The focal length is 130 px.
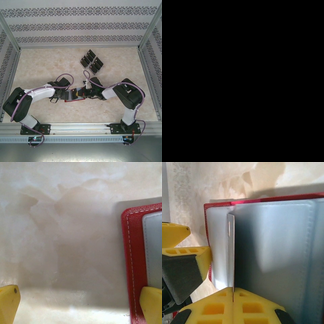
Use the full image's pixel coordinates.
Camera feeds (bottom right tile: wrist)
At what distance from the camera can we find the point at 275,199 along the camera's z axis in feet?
0.267

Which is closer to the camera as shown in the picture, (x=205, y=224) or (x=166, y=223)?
(x=205, y=224)

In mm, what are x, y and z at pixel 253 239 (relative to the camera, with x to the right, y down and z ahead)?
(7, -2, 93)

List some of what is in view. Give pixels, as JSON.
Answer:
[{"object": "thin credit card", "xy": [231, 253]}]

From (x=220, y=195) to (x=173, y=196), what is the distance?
331mm

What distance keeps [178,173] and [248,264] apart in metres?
0.311

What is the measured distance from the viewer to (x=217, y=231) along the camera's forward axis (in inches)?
5.34

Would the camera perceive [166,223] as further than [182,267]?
Yes

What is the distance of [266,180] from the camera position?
0.282 feet

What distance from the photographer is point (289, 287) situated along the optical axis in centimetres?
7.4

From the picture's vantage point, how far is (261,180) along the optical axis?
0.089 m

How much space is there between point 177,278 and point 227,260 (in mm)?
53

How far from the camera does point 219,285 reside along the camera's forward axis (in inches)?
5.73

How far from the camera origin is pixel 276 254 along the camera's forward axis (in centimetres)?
7.8

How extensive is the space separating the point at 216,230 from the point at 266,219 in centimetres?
7.2

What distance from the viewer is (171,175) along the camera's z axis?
1.261 ft

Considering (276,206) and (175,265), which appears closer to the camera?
(276,206)

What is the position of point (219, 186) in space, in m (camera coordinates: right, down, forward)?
(-0.025, -0.059, 0.139)
